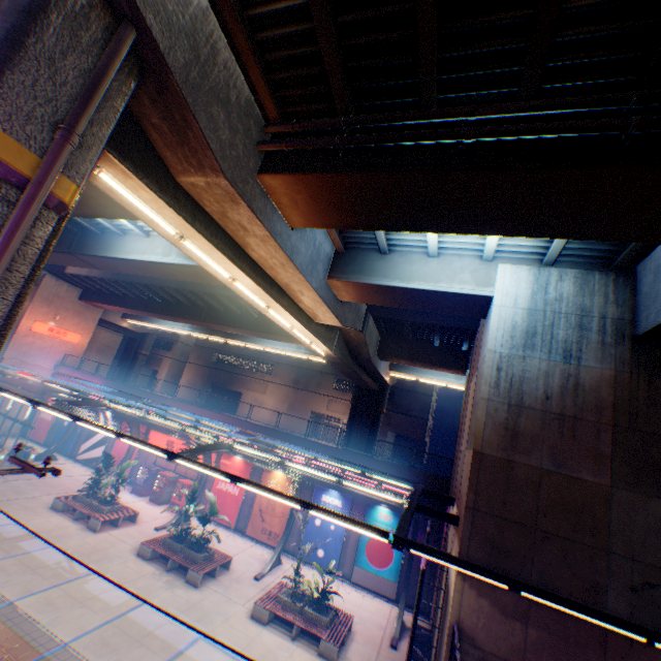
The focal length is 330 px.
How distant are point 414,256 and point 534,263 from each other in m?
3.81

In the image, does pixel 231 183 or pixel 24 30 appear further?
pixel 231 183

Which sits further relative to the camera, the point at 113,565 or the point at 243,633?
the point at 113,565

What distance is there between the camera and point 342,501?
21016 millimetres

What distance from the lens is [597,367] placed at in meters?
9.20

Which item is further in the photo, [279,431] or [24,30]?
[279,431]

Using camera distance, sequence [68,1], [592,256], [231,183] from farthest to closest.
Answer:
[592,256]
[231,183]
[68,1]

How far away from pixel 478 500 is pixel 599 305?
6.64 m

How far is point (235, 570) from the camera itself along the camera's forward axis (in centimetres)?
1764

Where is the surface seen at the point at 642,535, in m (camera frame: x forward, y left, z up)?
(7.84, -7.41, -4.87)

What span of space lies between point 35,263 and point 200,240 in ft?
14.0

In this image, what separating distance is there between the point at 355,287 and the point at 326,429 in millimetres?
36514

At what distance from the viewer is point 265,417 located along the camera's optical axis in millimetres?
46906

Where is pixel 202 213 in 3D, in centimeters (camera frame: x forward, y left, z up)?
(841, 324, 298)

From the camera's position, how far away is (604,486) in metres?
8.34

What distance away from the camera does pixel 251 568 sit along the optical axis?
720 inches

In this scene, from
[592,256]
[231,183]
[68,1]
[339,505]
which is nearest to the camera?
[68,1]

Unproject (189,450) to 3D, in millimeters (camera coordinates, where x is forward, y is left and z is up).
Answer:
(11164, 4762, -4064)

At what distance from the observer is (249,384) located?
4972cm

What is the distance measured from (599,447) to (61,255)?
2633cm

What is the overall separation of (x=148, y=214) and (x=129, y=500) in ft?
75.8

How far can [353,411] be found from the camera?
3225 cm

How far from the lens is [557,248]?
9.59 metres
